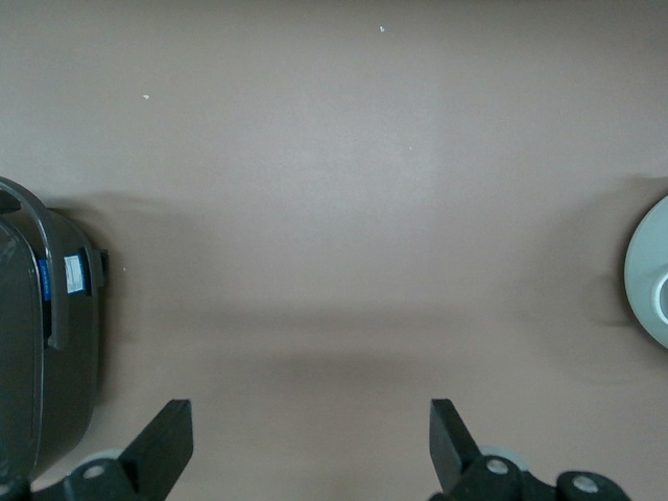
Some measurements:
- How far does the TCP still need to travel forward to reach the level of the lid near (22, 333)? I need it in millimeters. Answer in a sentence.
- Only counting the approach direction, the lid near (22, 333) is forward of the fingertip plane by 261 millimeters.
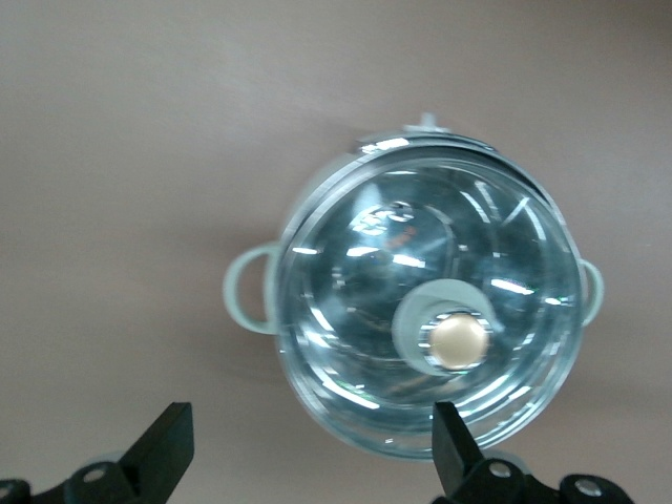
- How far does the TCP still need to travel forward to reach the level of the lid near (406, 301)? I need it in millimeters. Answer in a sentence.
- Only counting the approach direction, the lid near (406, 301) is forward of the fingertip plane by 117 millimeters.
